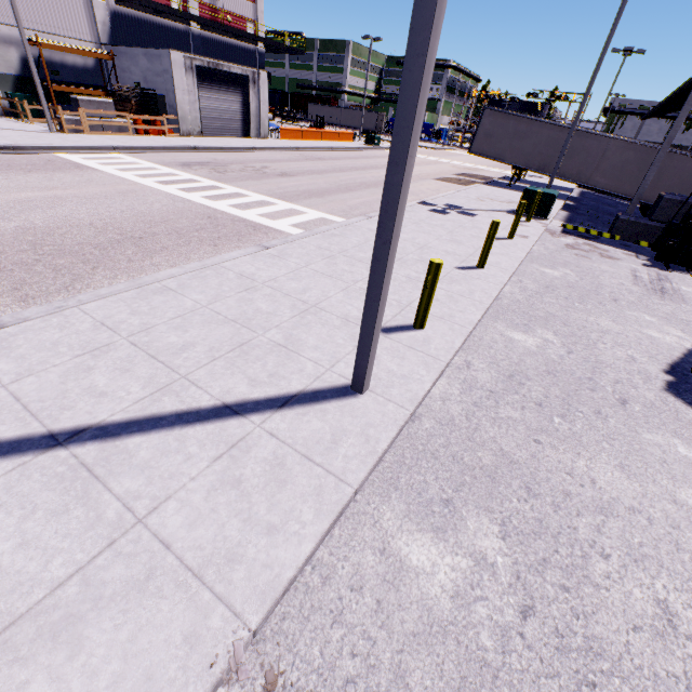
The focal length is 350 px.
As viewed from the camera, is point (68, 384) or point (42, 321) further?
point (42, 321)

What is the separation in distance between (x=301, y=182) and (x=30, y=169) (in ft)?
35.0

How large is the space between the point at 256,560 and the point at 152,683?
2.73ft

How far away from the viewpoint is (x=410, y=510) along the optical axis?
129 inches

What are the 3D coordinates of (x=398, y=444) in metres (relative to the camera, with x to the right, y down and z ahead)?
(0.60, 1.12, 3.93)

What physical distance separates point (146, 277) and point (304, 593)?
5780 mm

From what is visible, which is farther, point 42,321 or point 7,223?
point 7,223

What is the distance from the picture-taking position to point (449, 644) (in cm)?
246

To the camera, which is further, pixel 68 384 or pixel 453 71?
pixel 453 71

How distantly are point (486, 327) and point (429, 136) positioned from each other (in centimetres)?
8576

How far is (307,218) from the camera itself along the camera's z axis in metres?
11.8

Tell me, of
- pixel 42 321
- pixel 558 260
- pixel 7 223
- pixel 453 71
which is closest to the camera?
pixel 42 321

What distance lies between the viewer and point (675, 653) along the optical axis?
258 centimetres

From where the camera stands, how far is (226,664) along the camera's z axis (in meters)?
2.14

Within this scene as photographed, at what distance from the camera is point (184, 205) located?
448 inches

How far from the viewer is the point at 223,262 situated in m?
7.25

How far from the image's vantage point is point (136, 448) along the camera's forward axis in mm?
3326

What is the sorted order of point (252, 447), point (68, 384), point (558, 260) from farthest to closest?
1. point (558, 260)
2. point (68, 384)
3. point (252, 447)

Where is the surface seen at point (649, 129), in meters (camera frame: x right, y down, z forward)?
(54.40, -38.89, 62.06)

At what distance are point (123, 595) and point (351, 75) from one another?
9380cm

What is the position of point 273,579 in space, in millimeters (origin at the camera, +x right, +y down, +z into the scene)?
(-538, 1716, 2549)

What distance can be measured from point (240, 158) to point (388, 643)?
80.9 feet

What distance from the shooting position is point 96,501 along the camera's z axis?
9.41 feet
